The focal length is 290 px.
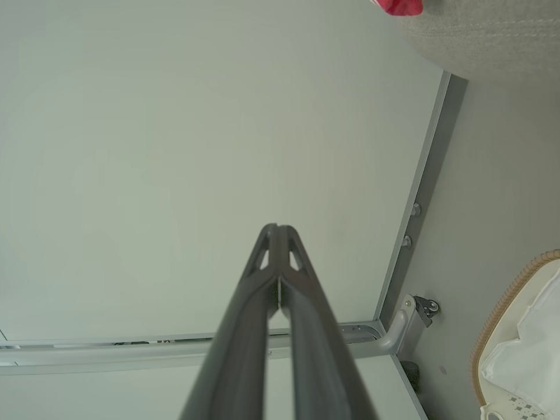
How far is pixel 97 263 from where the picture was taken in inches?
28.18

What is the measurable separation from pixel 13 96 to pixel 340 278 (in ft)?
2.885

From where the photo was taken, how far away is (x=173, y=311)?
83.0cm

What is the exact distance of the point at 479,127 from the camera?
0.602m

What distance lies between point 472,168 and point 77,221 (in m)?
0.905

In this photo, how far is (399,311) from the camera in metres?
0.772

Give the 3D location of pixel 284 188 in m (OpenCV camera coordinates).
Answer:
(0.012, -0.052, 0.685)

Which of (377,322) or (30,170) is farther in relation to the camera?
(377,322)

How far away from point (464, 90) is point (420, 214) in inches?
12.99

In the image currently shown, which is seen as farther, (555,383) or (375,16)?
(375,16)

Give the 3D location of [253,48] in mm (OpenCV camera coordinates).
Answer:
(-50, -308, 538)

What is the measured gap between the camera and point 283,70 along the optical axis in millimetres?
563

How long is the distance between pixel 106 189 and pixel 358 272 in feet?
2.277

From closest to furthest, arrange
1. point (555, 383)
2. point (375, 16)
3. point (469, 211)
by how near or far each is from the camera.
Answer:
1. point (555, 383)
2. point (375, 16)
3. point (469, 211)

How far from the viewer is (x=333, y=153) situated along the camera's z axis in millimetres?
657

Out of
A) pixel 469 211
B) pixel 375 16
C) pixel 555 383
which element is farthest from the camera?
pixel 469 211

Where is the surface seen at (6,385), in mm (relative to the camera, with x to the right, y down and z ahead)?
(-706, 455, 674)

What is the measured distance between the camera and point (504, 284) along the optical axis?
0.553 m

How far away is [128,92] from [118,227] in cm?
31.8

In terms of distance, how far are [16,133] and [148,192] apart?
28.1 centimetres

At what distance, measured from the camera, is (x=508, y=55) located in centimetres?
19.7

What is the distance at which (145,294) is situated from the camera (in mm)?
785

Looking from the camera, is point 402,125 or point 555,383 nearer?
point 555,383
